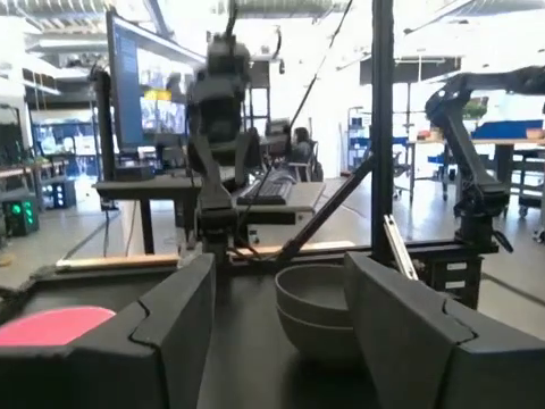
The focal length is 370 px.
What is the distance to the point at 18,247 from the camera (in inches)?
173.26

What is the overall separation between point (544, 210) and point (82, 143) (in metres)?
6.266

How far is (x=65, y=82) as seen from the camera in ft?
18.872

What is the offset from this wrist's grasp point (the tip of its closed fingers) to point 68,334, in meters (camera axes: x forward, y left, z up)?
(0.328, 0.257, -0.142)

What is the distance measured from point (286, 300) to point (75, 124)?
633.5 cm

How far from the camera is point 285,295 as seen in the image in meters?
0.425

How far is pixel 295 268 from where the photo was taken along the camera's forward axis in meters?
0.529

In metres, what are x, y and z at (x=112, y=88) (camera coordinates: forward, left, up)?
(1.150, 0.514, 0.374)

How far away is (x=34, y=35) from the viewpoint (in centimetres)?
529.7

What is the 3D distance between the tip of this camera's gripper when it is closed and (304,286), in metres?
0.434

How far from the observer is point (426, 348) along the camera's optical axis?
0.223 feet

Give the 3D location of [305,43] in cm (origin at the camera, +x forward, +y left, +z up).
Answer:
(509.4, -44.9, 220.1)

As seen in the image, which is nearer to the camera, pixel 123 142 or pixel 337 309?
pixel 337 309

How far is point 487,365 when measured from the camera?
54 millimetres

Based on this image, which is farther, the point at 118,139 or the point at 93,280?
the point at 118,139

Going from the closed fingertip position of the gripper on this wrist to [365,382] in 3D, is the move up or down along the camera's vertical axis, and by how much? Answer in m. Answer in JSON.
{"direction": "down", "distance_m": 0.181}

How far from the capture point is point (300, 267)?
1.754 ft

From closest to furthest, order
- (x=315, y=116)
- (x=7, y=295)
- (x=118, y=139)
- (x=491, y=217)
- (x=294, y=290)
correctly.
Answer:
(x=294, y=290) → (x=7, y=295) → (x=491, y=217) → (x=118, y=139) → (x=315, y=116)

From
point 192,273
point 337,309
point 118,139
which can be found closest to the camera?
point 192,273

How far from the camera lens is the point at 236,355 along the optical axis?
47.6 cm

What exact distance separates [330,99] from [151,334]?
519.3 centimetres

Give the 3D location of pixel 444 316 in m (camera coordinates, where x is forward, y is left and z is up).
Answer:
(0.069, -0.031, -0.020)

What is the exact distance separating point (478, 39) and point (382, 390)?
6.092 metres

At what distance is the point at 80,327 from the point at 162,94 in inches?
44.14

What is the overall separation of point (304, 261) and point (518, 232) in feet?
14.699

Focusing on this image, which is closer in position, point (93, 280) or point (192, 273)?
point (192, 273)

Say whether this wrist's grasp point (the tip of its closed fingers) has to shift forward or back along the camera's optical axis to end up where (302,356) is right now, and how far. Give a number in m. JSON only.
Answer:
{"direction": "forward", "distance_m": 0.365}
